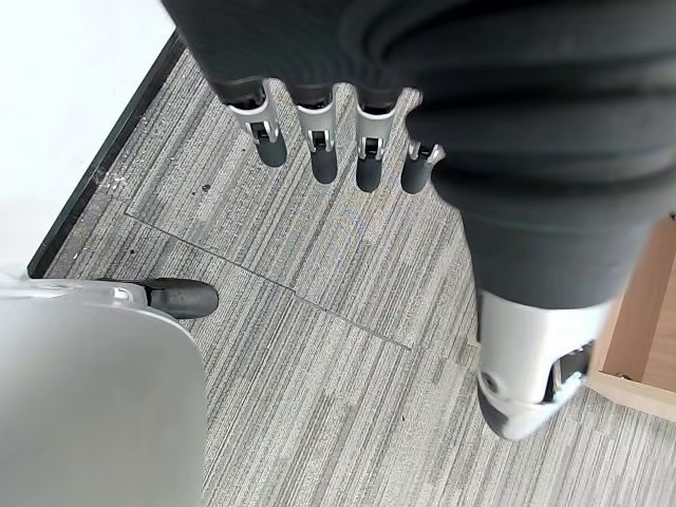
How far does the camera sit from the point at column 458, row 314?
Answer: 79.3 cm
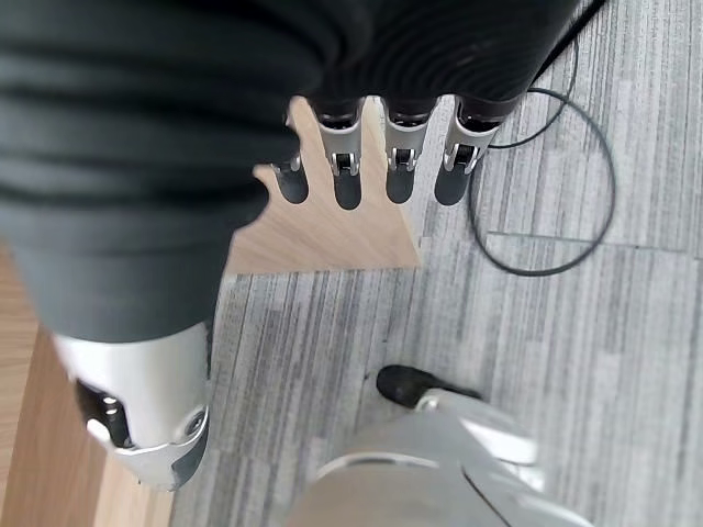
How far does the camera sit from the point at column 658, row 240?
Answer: 53.9 cm
